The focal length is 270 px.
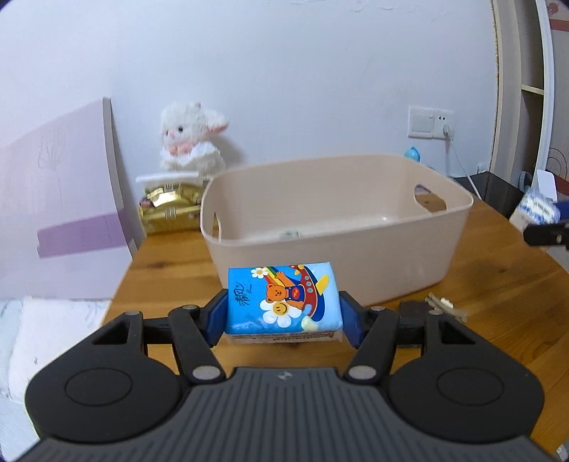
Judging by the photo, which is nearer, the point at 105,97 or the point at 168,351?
the point at 168,351

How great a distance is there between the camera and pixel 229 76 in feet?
1.761

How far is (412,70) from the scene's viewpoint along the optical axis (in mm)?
563

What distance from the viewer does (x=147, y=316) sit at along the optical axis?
291 millimetres

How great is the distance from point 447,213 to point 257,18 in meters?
0.585

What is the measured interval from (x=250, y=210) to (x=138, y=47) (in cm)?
52.1

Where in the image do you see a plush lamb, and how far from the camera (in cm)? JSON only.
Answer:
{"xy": [190, 137], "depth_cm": 49.8}

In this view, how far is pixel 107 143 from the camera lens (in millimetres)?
515

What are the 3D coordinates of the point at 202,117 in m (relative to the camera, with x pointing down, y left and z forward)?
(-0.243, 0.176, 0.503)

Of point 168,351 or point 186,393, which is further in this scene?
point 168,351

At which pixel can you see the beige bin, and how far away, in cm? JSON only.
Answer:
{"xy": [391, 263], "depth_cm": 23.8}

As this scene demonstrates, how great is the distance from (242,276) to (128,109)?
0.635 metres

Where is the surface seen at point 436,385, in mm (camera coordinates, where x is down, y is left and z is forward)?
(37, -37, 49)

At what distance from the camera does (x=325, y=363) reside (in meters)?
0.229

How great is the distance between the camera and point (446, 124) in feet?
2.092

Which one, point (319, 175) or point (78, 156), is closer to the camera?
point (319, 175)

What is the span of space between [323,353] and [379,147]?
0.598 meters

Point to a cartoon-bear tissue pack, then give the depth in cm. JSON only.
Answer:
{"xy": [282, 298], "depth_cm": 13.4}

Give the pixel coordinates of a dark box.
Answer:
[412,311]

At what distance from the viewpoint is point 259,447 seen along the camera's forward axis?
0.120ft

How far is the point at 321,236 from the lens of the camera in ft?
0.664

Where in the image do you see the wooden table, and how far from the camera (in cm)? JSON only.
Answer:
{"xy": [170, 263], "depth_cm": 38.5}
